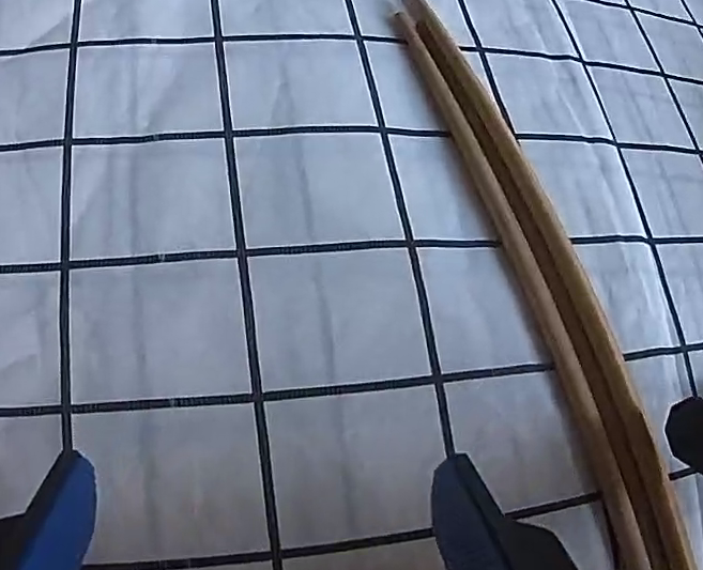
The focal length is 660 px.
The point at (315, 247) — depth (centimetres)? The camera is 18.0 centimetres from the point at (315, 247).
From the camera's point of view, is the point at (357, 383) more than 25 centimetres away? no
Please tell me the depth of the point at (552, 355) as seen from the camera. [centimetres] Depth: 18.3 centimetres.
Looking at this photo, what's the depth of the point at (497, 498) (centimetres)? Depth: 16.4 centimetres.
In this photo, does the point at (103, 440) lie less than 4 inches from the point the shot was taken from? no
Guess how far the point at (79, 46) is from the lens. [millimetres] It's about 189 millimetres away.
